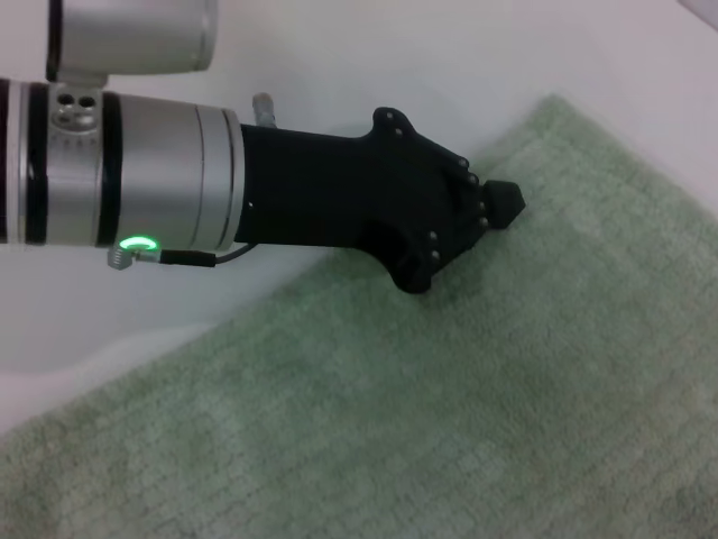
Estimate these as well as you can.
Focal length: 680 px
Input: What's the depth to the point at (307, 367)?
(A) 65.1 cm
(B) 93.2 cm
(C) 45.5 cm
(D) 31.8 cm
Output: D
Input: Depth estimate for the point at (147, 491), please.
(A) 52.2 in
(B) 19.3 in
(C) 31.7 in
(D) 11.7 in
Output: D
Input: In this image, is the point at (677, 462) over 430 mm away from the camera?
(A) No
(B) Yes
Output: A
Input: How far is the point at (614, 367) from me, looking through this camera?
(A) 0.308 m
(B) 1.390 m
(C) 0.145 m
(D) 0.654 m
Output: A
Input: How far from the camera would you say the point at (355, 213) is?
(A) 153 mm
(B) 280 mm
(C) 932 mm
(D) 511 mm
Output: B
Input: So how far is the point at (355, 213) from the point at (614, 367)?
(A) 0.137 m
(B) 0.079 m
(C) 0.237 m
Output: A
